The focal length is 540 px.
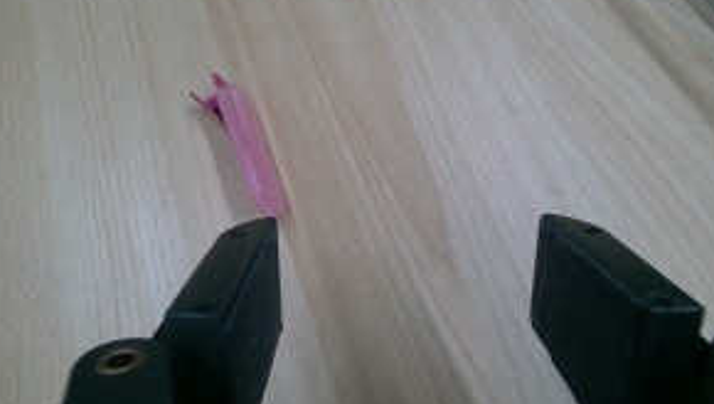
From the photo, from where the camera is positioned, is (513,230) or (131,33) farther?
(131,33)

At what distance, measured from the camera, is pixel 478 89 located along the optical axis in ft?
0.57

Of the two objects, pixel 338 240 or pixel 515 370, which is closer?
pixel 515 370

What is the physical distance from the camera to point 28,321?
142 millimetres

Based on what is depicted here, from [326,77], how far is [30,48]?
105mm

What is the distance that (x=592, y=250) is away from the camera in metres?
0.08

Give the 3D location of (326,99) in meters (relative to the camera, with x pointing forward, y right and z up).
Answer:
(0.174, -0.010, 0.033)

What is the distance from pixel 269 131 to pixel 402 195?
0.05 metres

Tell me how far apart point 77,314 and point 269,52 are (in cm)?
10.2

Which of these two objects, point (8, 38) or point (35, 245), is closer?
point (35, 245)

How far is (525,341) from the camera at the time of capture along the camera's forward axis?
133 millimetres

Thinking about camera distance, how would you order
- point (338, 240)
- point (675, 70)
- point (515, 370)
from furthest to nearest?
point (675, 70) > point (338, 240) > point (515, 370)

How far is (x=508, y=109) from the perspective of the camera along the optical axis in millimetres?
170

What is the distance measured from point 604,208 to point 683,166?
0.098ft

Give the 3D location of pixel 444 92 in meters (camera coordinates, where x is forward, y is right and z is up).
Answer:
(0.174, 0.028, 0.035)

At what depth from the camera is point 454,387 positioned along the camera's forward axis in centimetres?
12.9

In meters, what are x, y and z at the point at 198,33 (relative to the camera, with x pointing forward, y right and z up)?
(0.190, -0.056, 0.059)

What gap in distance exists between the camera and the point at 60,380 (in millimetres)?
134

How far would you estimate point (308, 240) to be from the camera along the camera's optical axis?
5.91 inches

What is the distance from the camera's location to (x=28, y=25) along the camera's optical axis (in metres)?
0.19

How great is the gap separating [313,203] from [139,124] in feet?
0.21

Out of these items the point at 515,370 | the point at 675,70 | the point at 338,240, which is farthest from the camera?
the point at 675,70
